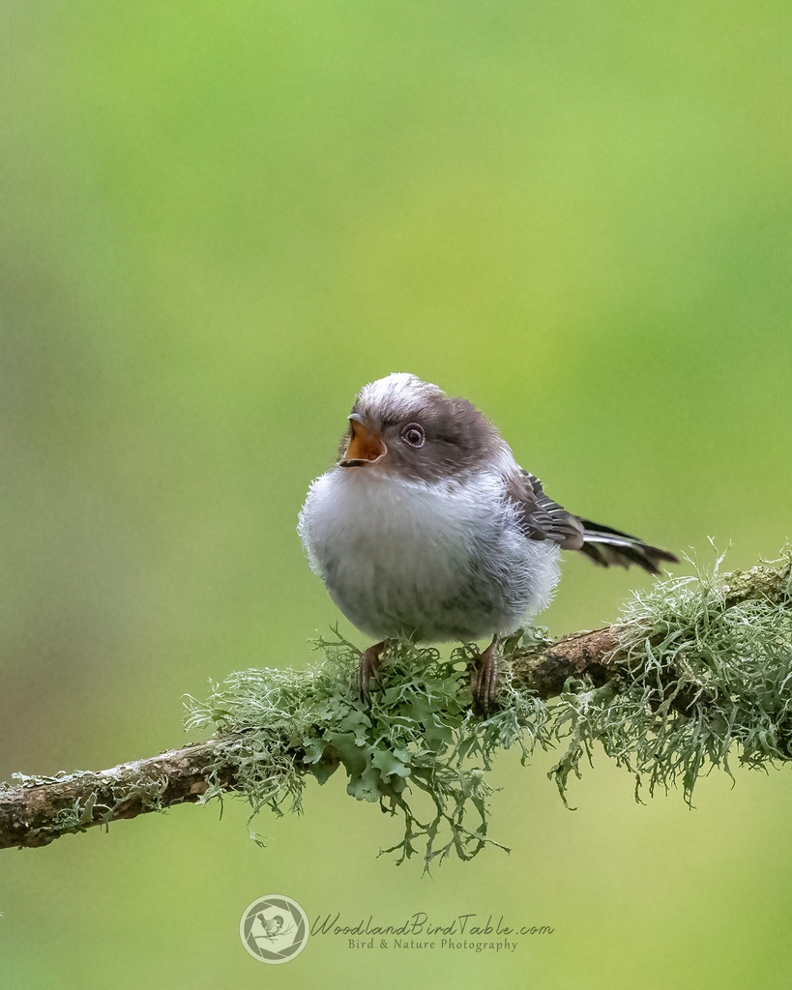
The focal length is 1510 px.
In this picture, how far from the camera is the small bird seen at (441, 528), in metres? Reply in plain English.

The small bird seen at (441, 528) lies at roughly 0.263 metres from the camera.

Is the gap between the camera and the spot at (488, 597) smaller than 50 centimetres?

Yep

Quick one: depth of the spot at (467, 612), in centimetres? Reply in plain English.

The range from the camera to the spot at (467, 612) is 26.9 centimetres.

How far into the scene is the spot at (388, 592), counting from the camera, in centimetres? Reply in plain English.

Seen from the camera, the spot at (388, 592) lies at a depth of 26.5 centimetres.

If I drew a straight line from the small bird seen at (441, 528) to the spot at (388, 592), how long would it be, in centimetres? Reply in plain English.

The distance separating the small bird seen at (441, 528) and the spot at (388, 592) is roughly 1.5 centimetres.

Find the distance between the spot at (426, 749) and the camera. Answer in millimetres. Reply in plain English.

Relative to the camera, the spot at (426, 749) sits at a depth of 256 millimetres.

